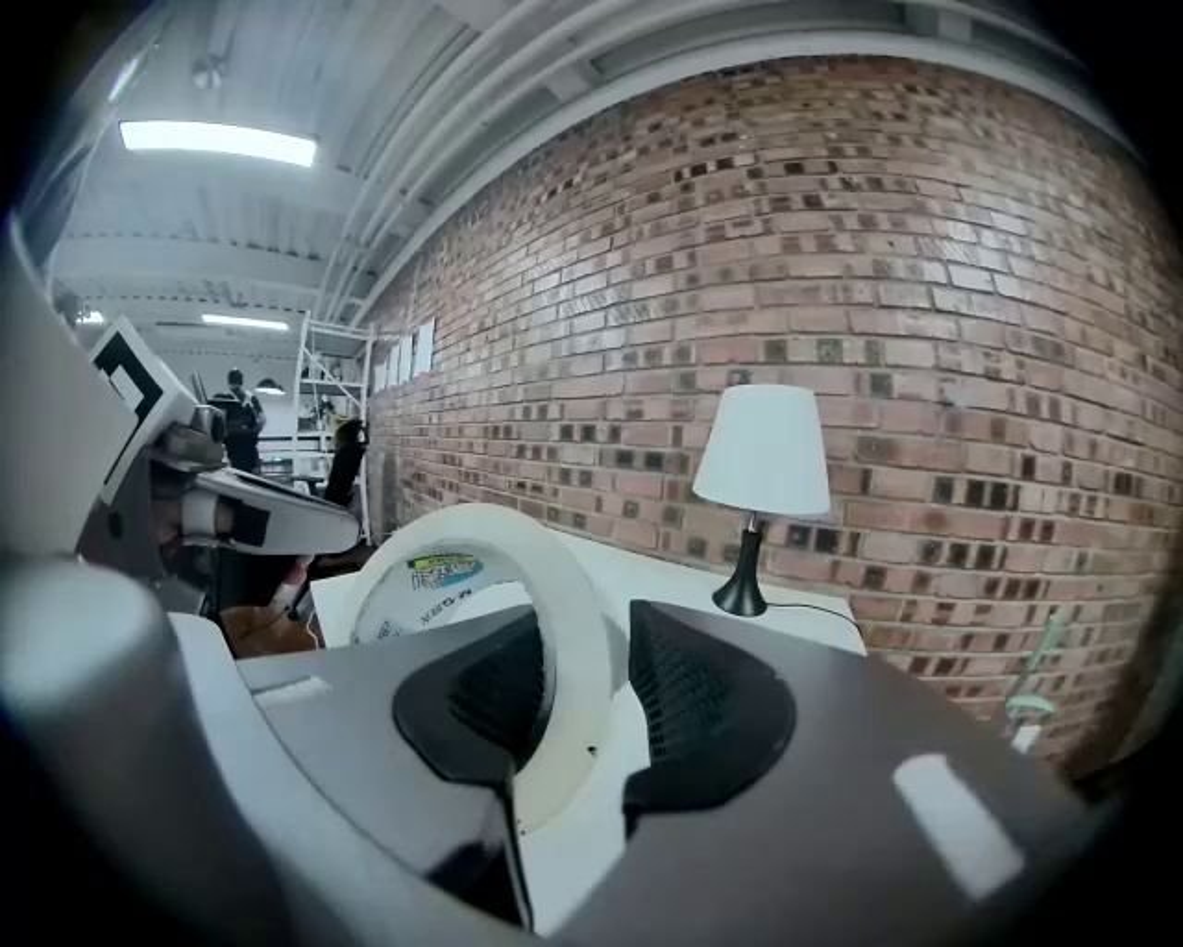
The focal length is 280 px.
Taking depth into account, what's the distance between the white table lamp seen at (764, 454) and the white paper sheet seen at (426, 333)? Approximately 64.7 in
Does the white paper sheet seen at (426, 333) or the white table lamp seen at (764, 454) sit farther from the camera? The white paper sheet
